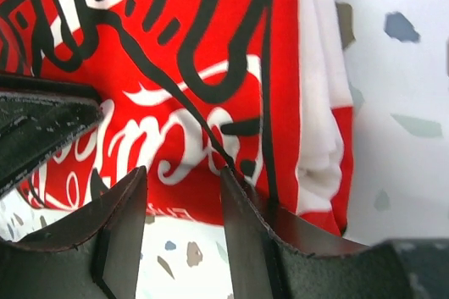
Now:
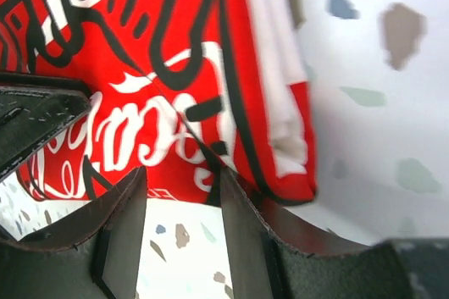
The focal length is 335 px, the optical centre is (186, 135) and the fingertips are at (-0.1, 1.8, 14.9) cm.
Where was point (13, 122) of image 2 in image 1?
[19, 132]
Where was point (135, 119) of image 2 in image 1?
[154, 135]
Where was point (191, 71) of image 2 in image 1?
[230, 85]
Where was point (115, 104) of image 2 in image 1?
[131, 116]
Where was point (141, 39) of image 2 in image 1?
[168, 46]
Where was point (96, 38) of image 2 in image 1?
[111, 42]
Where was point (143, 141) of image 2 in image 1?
[163, 159]
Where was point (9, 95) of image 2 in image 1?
[16, 102]
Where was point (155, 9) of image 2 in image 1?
[187, 16]
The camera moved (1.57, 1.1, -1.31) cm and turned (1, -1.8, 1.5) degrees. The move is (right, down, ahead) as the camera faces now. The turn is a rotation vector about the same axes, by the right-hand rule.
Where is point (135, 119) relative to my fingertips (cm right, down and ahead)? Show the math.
Same point in image 1: (154, 135)
Lens distortion: small
With the camera's turn undone = (154, 135) rotated by (-1, 1.8, -1.5) degrees = (165, 142)
Parallax in x = 165 − 135 = 30 px
Pixels from centre = 165 − 186 = -21 px
Depth = (focal length × move right − pixels from centre × move ahead) / parallax = (335 × 1.57 − (-21) × (-1.31)) / 30 = (525.95 − 27.51) / 30 = 498.44 / 30 = 16.6 cm
Right of the camera = (x − centre x) × depth / focal length = (135 − 186) × 16.6 / 335 = -2.5 cm
Down from the camera = (y − centre y) × depth / focal length = (119 − 135) × 16.6 / 335 = -0.8 cm
Offset = (right, down, depth) − fingertips = (-2.5, -0.8, 16.6) − (-0.1, 1.8, 14.9) = (-2.4, -2.6, 1.7) cm
Would closing now pinch that exact spot? no
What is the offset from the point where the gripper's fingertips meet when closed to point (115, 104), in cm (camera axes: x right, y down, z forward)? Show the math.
Same point in image 1: (131, 116)
Lens distortion: small
With the camera's turn undone = (131, 116) rotated by (-1, 1.8, -1.5) degrees = (141, 123)
Parallax in x = 141 − 115 = 26 px
Pixels from centre = 141 − 186 = -45 px
Depth = (focal length × move right − pixels from centre × move ahead) / parallax = (335 × 1.57 − (-45) × (-1.31)) / 26 = (525.95 − 58.95) / 26 = 467 / 26 = 18.0 cm
Right of the camera = (x − centre x) × depth / focal length = (115 − 186) × 18.0 / 335 = -3.8 cm
Down from the camera = (y − centre y) × depth / focal length = (104 − 135) × 18.0 / 335 = -1.7 cm
Offset = (right, down, depth) − fingertips = (-3.8, -1.7, 18.0) − (-0.1, 1.8, 14.9) = (-3.7, -3.5, 3.1) cm
Would closing now pinch that exact spot? no
